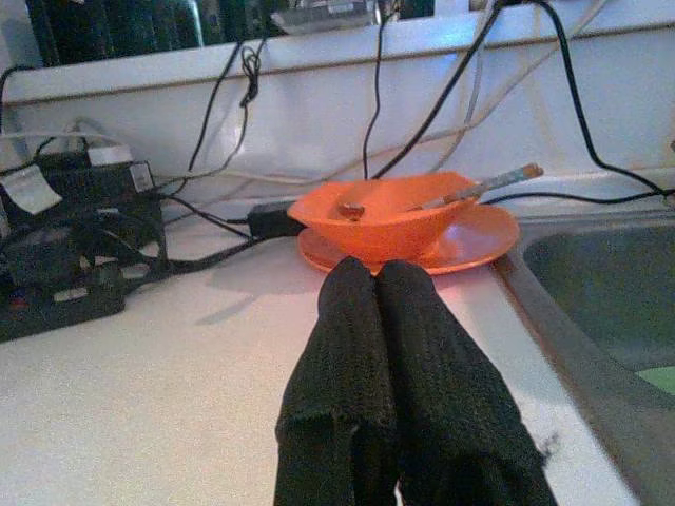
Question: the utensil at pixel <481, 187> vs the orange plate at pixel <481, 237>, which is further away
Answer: The orange plate.

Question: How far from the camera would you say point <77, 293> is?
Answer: 36.7 centimeters.

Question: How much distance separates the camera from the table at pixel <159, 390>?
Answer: 27.1 centimeters.

